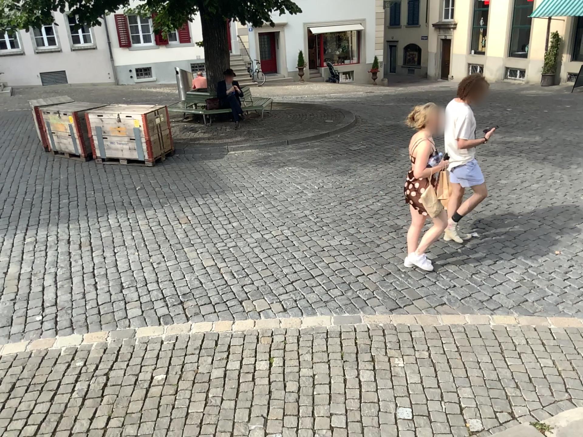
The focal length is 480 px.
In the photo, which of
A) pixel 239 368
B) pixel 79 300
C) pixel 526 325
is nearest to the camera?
pixel 239 368

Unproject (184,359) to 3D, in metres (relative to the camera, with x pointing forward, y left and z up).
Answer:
(3.86, 0.81, -1.12)

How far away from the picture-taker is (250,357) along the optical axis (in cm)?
384

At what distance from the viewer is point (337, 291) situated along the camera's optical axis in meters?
4.75

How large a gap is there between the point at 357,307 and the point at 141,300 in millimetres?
2084

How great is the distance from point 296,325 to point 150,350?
4.08ft

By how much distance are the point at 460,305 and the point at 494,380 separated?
1.10 meters

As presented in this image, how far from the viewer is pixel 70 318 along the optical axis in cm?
448

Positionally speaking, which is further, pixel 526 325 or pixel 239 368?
pixel 526 325

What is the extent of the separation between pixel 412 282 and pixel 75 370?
316 centimetres

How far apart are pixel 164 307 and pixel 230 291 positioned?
649 millimetres

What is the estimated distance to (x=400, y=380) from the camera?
3.48m

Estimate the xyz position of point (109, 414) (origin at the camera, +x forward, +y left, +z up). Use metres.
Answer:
(3.30, 1.21, -1.33)

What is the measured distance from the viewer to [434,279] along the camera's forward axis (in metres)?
4.89

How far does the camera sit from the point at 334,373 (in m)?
3.58

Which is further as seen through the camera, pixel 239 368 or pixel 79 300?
pixel 79 300

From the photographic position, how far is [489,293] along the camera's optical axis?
4609 millimetres

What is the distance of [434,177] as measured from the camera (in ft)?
14.6

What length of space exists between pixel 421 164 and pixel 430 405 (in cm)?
212

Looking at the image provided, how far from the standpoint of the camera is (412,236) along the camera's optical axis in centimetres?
491

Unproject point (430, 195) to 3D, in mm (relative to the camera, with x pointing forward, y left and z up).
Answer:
(4535, -1349, 216)

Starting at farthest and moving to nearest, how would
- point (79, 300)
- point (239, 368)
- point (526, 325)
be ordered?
point (79, 300)
point (526, 325)
point (239, 368)
